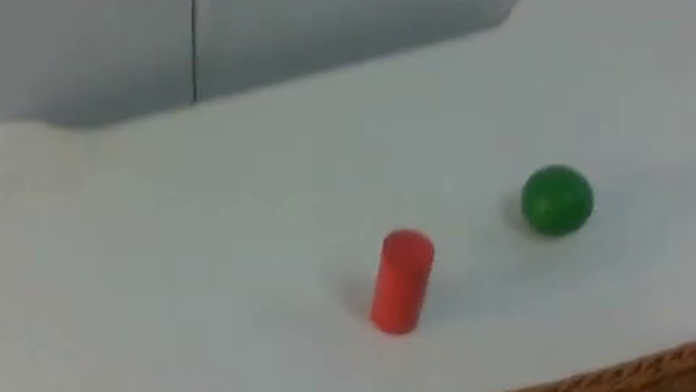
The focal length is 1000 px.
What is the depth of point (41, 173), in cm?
66.3
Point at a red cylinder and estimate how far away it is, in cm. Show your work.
Position in the image: (406, 258)
Endpoints: (392, 334), (411, 230)
Size in the image = √((411 − 392)² + (334 − 230)²) = 106 px
Physical size ≈ 6.5 cm
Distance from the camera = focal length × physical size ÷ size in the image = 1000 × 6.5 ÷ 106 = 61.3 cm
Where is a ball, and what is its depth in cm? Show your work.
Position in the image: (555, 192)
Endpoints: (521, 200), (593, 200)
Size in the image = 593 − 521 = 72 px
Physical size ≈ 4.4 cm
Distance from the camera = focal length × physical size ÷ size in the image = 1000 × 4.4 ÷ 72 = 61.1 cm
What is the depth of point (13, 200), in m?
0.644
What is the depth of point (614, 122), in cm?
74.7
